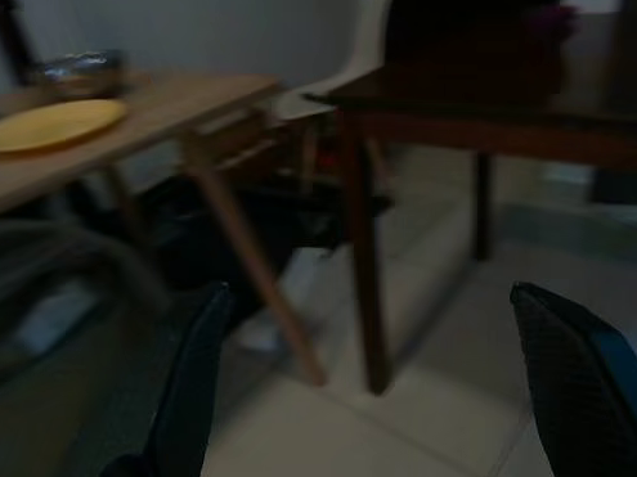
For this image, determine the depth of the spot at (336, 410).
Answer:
1026 mm
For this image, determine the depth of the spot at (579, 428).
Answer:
82 mm
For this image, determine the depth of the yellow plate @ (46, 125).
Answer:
758 mm
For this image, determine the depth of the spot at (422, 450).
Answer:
927 mm
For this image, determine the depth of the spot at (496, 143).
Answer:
645 mm
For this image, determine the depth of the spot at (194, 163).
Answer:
831 mm
